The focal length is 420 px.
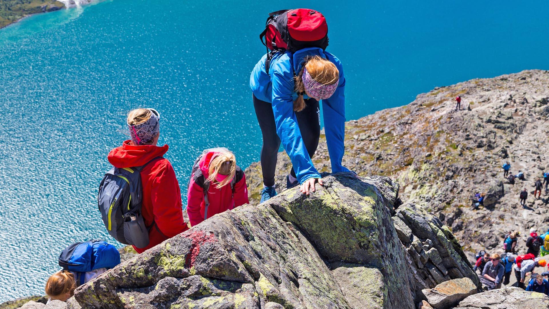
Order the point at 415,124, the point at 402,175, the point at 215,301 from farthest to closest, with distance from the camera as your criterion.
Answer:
1. the point at 415,124
2. the point at 402,175
3. the point at 215,301

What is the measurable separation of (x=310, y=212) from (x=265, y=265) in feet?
5.62

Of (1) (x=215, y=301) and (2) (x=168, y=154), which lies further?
(2) (x=168, y=154)

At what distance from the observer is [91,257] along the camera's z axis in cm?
701

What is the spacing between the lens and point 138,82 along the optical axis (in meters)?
68.9

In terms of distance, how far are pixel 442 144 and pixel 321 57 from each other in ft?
135

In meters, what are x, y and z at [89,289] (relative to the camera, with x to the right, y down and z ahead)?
(-2.45, 1.80, 5.62)

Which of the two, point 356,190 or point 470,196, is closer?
point 356,190

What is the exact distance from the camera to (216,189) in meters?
8.06

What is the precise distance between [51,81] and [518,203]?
70.6 m

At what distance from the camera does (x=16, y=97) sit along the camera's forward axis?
220ft

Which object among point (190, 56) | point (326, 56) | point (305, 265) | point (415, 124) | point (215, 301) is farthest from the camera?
point (190, 56)

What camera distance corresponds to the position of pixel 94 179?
50.6 meters

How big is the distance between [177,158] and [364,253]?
154ft

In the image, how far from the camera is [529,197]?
33594 millimetres

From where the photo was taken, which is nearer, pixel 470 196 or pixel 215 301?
pixel 215 301

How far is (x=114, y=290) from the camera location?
18.1 ft

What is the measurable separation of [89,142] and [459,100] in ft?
155

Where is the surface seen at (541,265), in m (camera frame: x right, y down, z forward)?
(13.09, 5.45, 20.78)

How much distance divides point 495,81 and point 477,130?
22.8 meters

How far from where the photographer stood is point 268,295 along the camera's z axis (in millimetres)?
5379

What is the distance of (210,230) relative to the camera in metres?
5.53

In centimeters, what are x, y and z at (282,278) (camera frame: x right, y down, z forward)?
(11, 174, 594)
